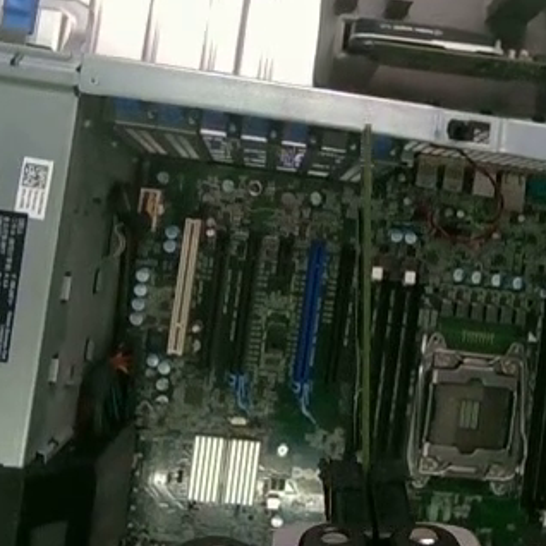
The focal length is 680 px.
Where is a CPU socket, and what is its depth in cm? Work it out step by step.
Position in the image: (467, 419)
Opposite edges: (462, 477), (476, 355)
Span in the image = √((476 − 462)² + (477 − 355)²) = 123 px
True span ≈ 8.2 cm
Depth = focal length × true span ÷ span in the image = 680 × 8.2 ÷ 123 = 45.3 cm
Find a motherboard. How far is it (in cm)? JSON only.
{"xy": [248, 330], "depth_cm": 44.1}
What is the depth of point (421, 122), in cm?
30.6
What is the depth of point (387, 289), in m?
0.45
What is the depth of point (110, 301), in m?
0.41
